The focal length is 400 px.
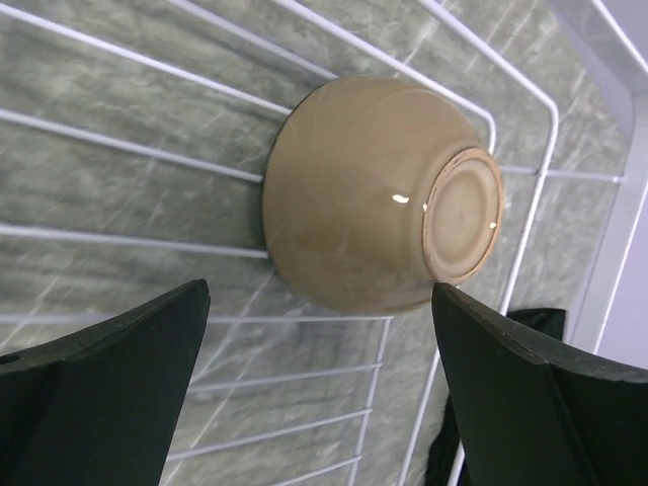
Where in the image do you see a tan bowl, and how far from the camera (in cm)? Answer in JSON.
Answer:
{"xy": [375, 193], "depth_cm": 13.9}

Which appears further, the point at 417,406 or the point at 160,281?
the point at 417,406

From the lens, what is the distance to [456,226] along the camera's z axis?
0.152 metres

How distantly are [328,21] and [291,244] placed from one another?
11.2cm

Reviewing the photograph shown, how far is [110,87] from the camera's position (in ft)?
0.471

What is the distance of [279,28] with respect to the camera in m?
0.176

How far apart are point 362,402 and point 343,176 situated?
0.601ft

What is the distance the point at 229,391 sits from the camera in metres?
0.203

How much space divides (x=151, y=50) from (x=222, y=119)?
0.036 metres

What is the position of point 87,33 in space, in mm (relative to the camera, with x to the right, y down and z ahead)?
(-85, -72, 136)

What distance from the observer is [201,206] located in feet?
0.569

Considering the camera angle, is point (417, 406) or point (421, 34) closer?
point (421, 34)

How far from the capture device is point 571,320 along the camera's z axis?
1.512 feet

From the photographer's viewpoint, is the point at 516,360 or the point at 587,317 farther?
the point at 587,317

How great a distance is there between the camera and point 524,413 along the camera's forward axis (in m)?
0.076

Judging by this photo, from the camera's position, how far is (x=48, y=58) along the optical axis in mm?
132

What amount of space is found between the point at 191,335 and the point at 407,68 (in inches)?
7.17

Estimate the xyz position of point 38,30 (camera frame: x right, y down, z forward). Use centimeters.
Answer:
(-9.6, -6.9, 12.9)
